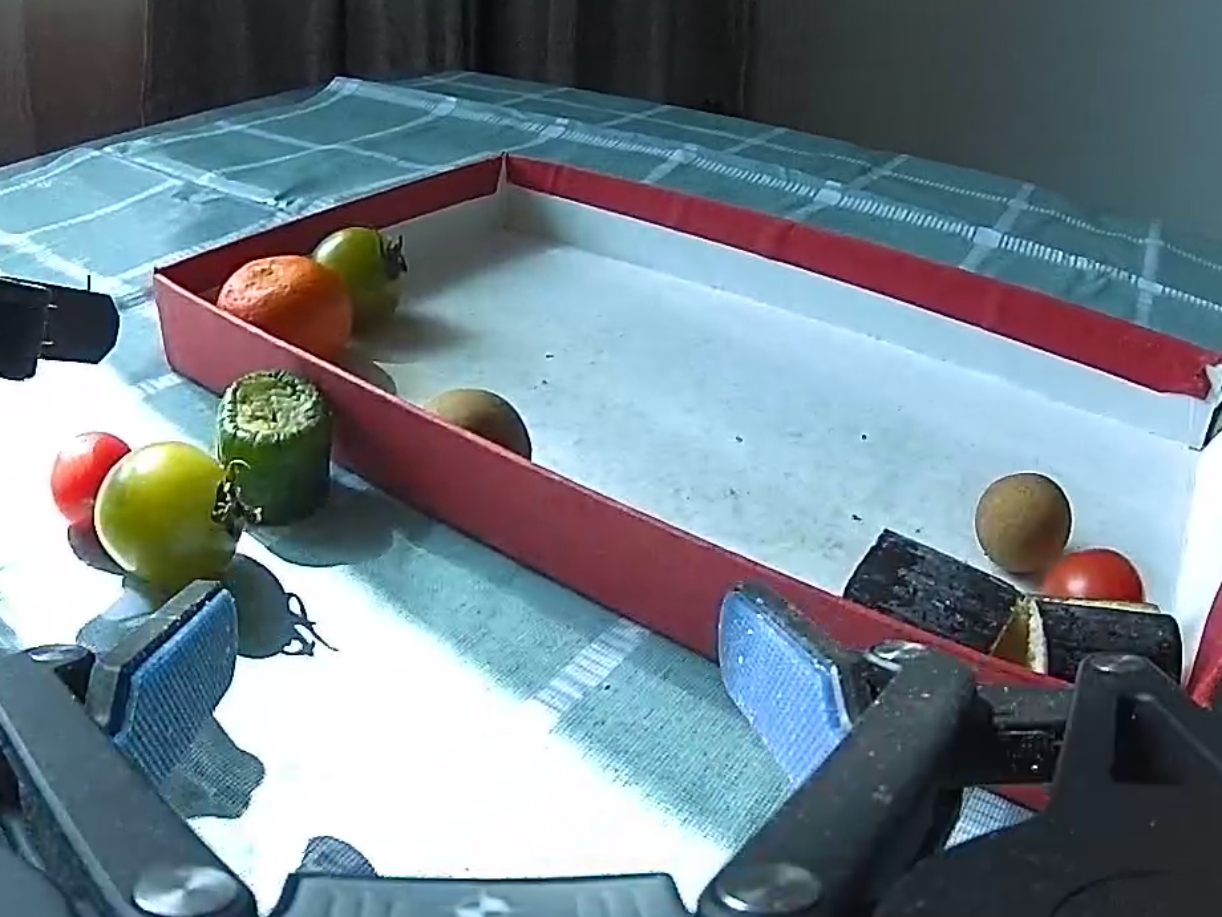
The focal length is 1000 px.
Would the small round fruit @ (1024, 516) get closer to the centre if the camera's view shifted right? Format: JSON Answer: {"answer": "yes"}
Always grabbing the leftmost remaining item in view, which of the small round fruit @ (1024, 516) or the small red tomato @ (80, 468) gets picked second? Format: JSON Answer: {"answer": "the small round fruit"}
To drag the small red tomato @ (80, 468) toward the middle of the image, which side of it do you hold, left or right? Format: JSON Answer: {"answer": "right"}
